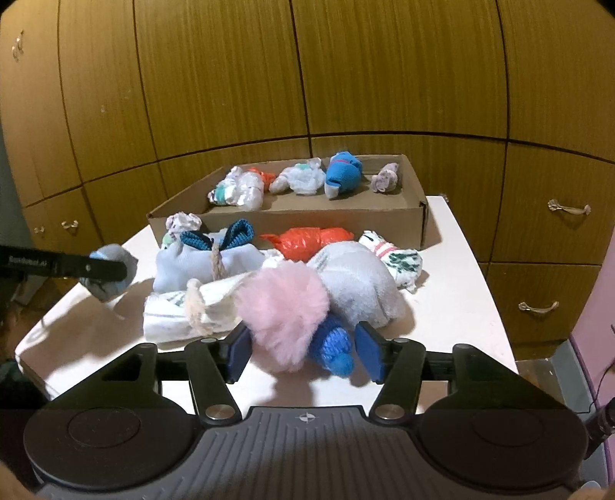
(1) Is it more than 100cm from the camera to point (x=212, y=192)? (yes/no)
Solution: No.
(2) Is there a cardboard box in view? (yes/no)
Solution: Yes.
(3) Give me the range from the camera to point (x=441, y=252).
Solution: About 26.4cm.
